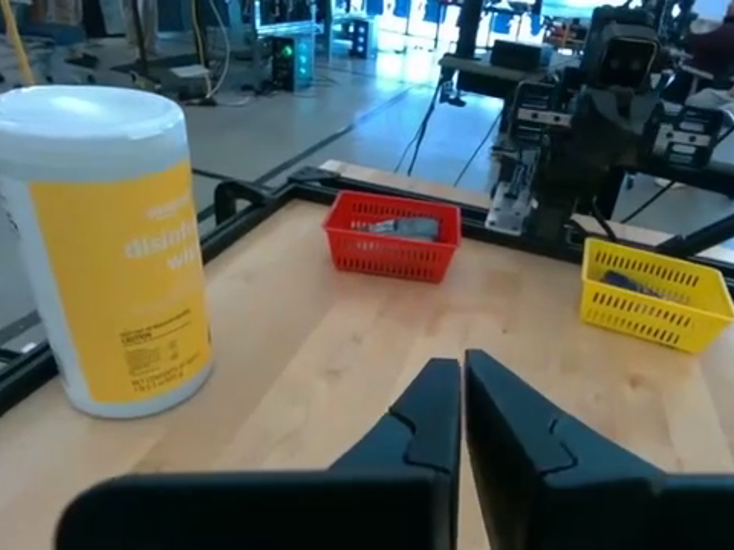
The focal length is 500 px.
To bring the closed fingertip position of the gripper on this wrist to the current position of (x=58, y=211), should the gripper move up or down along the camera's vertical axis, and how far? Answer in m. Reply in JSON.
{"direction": "up", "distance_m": 0.055}

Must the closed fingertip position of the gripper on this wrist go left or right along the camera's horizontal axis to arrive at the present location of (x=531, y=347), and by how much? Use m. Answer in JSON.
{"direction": "right", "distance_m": 0.144}

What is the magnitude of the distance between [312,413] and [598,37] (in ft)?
1.418

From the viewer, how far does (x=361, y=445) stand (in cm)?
6.6

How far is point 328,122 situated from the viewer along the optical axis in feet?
13.332

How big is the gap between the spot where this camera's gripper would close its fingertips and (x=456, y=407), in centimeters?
3.2

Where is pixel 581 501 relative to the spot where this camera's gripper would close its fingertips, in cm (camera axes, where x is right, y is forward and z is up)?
(0.1, -6.1, -0.2)

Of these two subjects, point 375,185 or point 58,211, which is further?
point 375,185

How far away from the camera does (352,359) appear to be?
449 millimetres

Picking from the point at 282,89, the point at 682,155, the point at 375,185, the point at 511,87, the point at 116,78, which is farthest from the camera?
the point at 282,89

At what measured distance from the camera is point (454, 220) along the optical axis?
59.9cm

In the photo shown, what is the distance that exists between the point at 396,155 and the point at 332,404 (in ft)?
10.775

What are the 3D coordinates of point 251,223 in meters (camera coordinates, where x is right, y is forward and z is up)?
(-0.145, 0.648, 0.065)

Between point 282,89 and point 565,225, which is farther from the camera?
point 282,89

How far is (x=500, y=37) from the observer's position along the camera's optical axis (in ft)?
3.641

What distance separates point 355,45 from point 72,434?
580.7 cm

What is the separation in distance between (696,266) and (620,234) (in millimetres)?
203

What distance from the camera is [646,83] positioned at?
42.6 centimetres

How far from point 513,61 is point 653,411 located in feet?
2.871

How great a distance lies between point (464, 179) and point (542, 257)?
2511 millimetres

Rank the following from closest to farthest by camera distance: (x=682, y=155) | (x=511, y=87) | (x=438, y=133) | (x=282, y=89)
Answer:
(x=682, y=155)
(x=511, y=87)
(x=438, y=133)
(x=282, y=89)

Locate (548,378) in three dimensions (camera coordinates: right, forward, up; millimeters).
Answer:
(168, 443, -96)

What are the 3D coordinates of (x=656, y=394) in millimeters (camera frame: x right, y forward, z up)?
(267, 431, -111)

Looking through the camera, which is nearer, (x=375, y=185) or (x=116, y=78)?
(x=375, y=185)

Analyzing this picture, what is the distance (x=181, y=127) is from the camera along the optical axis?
317mm

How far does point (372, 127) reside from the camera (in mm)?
4051

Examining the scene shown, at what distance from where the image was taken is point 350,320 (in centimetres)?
50.1
